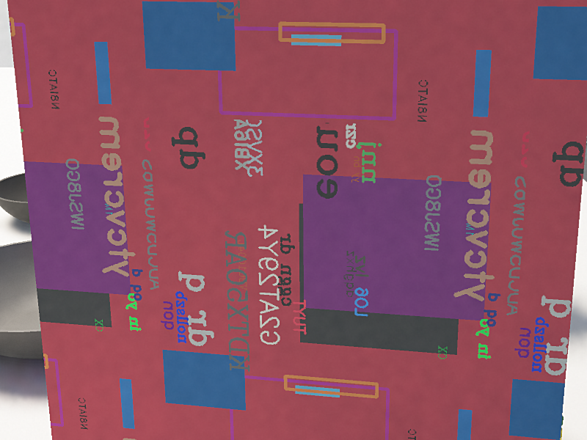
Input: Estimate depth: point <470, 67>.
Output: 353 mm
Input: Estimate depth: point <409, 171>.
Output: 370 mm
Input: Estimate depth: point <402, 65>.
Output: 358 mm
